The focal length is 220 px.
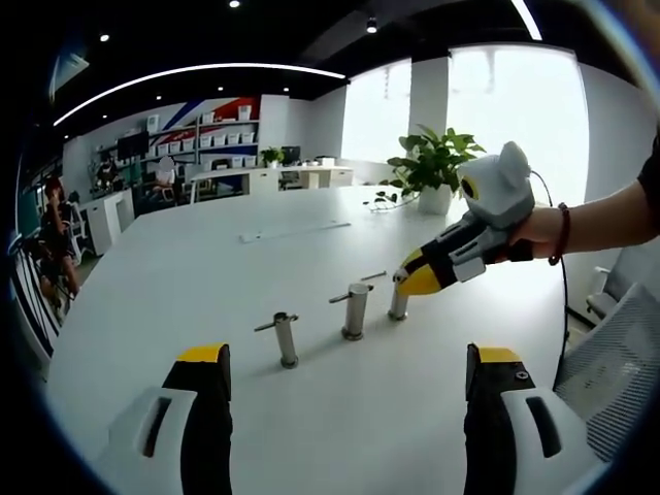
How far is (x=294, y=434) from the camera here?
0.123 m

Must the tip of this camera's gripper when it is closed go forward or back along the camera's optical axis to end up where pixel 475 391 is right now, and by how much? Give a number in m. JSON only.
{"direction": "back", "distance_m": 0.054}

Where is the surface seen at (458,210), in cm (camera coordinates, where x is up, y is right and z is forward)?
(19.6, 55.9, 94.5)

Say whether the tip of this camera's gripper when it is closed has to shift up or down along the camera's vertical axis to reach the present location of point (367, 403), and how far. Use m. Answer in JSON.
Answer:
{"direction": "down", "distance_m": 0.075}

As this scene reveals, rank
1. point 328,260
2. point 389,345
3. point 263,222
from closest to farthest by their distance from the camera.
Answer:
1. point 389,345
2. point 328,260
3. point 263,222

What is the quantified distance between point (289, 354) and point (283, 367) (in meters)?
0.022

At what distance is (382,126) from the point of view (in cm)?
328.8

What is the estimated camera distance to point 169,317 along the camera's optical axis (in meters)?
0.216

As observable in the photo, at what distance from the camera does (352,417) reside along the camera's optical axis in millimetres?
144

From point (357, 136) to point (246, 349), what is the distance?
439.4cm

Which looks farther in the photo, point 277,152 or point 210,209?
point 277,152

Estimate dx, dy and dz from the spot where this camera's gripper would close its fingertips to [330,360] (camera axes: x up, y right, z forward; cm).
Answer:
(-5.2, -1.6, 8.6)

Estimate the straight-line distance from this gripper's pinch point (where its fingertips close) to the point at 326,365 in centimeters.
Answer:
9.8

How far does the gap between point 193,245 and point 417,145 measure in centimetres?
84.9

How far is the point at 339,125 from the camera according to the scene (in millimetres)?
4248

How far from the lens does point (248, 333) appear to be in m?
0.221

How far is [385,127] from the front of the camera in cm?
323.2

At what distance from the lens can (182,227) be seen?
0.530 m

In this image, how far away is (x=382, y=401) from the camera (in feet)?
0.519

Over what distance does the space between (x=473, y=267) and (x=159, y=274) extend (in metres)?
0.482

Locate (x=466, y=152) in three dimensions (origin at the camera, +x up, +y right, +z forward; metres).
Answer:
(0.381, 0.473, 0.680)

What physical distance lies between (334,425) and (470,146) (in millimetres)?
899

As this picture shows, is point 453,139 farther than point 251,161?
No

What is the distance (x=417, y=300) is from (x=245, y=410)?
260 mm

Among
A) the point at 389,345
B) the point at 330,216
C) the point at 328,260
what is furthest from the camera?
the point at 330,216

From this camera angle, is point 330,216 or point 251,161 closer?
point 330,216

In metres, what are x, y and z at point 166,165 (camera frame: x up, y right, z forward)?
(1.705, -3.509, 3.027)
